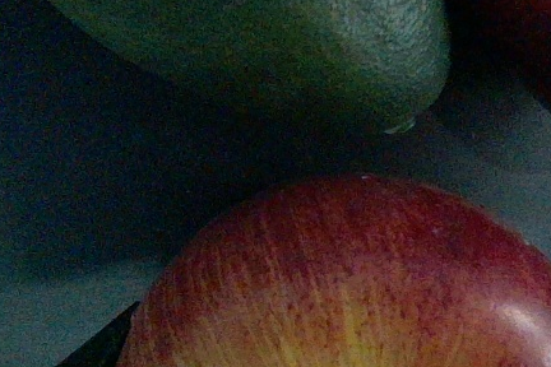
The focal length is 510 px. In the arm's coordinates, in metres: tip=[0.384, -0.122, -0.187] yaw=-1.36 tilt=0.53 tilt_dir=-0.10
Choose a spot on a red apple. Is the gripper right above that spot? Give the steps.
Red apple: pixel (361, 333)
Spot straight below the gripper: (349, 323)
Gap right in the image ≈ -0.009 m, ignoring height (the point only appears right of the landing spot because of the viewpoint)
Gap up in the image ≈ 0.009 m
Image right, in the arm's axes = (cos(yaw), sin(yaw)) = (cos(-1.36), sin(-1.36)) = (0.209, -0.978)
Image up, in the arm's axes = (-sin(yaw), cos(yaw)) = (0.978, 0.209)
Move = gap right × image right + gap up × image up = -0.009 × (0.209, -0.978) + 0.009 × (0.978, 0.209) = (0.007, 0.011) m
Target = tip + move = (0.384, -0.122) + (0.007, 0.011) = (0.391, -0.111) m
Distance to move = √(0.007² + 0.011²) = 0.013 m
Lined up (within 0.02 m)? 0.013 < 0.02, so yes
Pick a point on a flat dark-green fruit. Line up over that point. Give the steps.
Flat dark-green fruit: pixel (248, 1)
Spot straight below the gripper: (349, 323)
Gap right in the image ≈ -0.023 m
Gap up in the image ≈ 0.050 m
Image right, in the arm's axes = (cos(yaw), sin(yaw)) = (cos(-1.36), sin(-1.36)) = (0.209, -0.978)
Image up, in the arm's axes = (-sin(yaw), cos(yaw)) = (0.978, 0.209)
Move = gap right × image right + gap up × image up = -0.023 × (0.209, -0.978) + 0.050 × (0.978, 0.209) = (0.044, 0.033) m
Target = tip + move = (0.384, -0.122) + (0.044, 0.033) = (0.428, -0.089) m
Distance to move = √(0.044² + 0.033²) = 0.055 m
Lined up already (within 0.02 m)? 0.055 ≥ 0.02, so no
